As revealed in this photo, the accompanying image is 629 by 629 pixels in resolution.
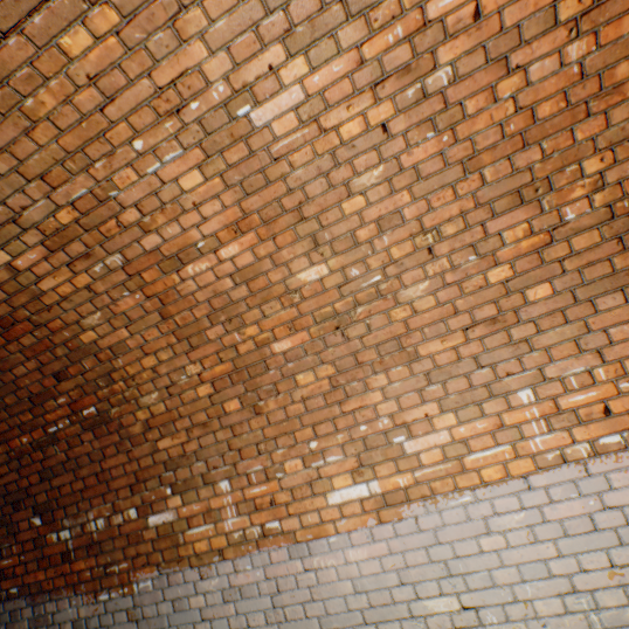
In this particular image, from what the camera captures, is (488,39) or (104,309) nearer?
(488,39)

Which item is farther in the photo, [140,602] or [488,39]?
[140,602]

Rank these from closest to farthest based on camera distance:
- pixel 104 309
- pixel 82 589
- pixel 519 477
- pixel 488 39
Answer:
pixel 488 39 → pixel 519 477 → pixel 104 309 → pixel 82 589

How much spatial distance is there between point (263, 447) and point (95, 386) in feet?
4.88

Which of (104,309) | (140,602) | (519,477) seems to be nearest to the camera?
(519,477)

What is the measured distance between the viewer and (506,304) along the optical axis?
7.49 feet

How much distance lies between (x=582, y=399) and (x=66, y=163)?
3.18 metres

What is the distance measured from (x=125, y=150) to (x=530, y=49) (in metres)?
2.10

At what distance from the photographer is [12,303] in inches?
105

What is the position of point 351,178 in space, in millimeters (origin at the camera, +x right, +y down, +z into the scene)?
(210, -780, 2190)

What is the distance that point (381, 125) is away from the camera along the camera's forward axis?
2.04m

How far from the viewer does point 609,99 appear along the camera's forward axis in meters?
1.95

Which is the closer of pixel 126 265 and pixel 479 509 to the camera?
pixel 479 509

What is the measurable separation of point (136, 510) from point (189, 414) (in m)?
1.00

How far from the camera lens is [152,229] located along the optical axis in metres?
2.36

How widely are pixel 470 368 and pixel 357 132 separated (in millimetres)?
1542

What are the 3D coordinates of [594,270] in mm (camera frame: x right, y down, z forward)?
(1590, -246, 2160)

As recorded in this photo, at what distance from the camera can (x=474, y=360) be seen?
2339mm

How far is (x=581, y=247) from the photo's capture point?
7.09 feet

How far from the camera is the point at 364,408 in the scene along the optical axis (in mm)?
2523

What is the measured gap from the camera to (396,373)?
2466 millimetres

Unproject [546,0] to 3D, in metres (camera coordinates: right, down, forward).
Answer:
(1.04, -1.41, 1.76)

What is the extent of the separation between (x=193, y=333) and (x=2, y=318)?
1.43 meters
